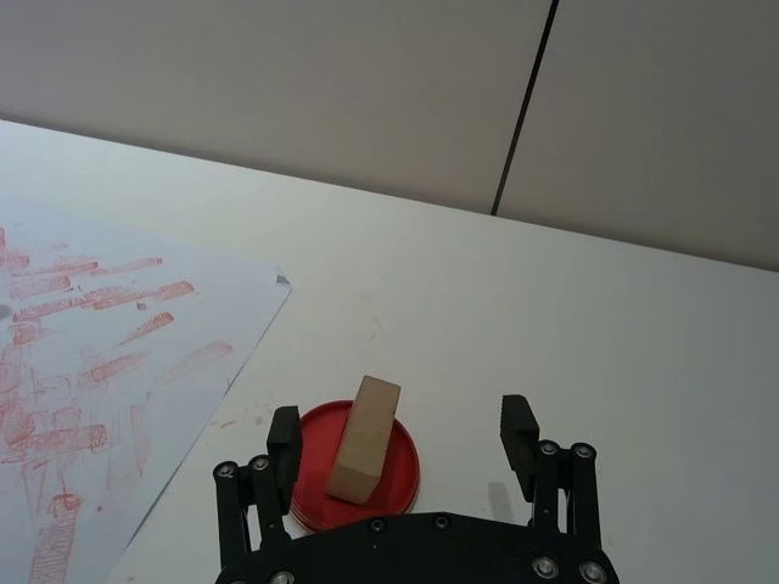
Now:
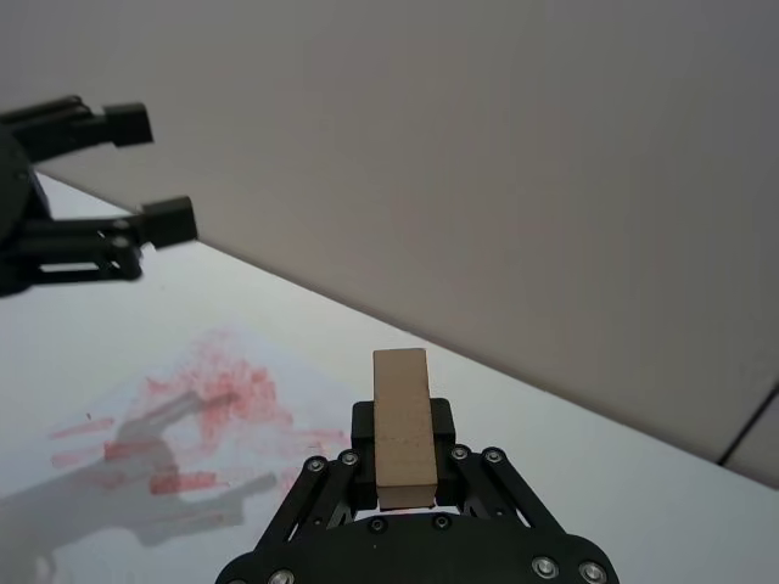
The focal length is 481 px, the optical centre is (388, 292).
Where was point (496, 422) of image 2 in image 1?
[277, 217]
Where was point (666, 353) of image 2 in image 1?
[426, 107]
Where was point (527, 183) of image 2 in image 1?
out of view
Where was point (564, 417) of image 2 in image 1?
[348, 202]
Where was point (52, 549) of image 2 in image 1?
out of view
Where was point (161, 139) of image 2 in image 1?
out of view
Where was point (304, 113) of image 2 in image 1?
out of view
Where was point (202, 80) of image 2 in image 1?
out of view
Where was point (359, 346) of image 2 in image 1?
[117, 174]
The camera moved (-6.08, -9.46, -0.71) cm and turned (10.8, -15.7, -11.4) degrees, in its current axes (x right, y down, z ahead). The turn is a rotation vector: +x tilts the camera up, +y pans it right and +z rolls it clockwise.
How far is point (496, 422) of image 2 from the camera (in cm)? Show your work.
In image 1: (277, 217)
Lens distortion: small
Without the rotation = (277, 217) rotated by (-10.8, 15.7, 11.4) degrees = (418, 302)
Disparity in y = 302 - 422 = -120 px
Pixels from centre = 302 - 292 = 10 px
Depth = (focal length · move down - pixels from centre · move ahead) / disparity = (481 · (-9.46) - 10 · (-0.71)) / (-120) = (-4550.26 - (-7.1)) / (-120) = -4543.16 / (-120) = 37.9 cm
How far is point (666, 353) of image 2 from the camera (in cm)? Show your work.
In image 1: (426, 107)
Lens distortion: small
Without the rotation = (426, 107) rotated by (-10.8, 15.7, 11.4) degrees = (587, 220)
Disparity in y = 220 - 353 = -133 px
Pixels from centre = 220 - 292 = -72 px
Depth = (focal length · move down - pixels from centre · move ahead) / disparity = (481 · (-9.46) - (-72) · (-0.71)) / (-133) = (-4550.26 - 51.12) / (-133) = -4601.38 / (-133) = 34.6 cm
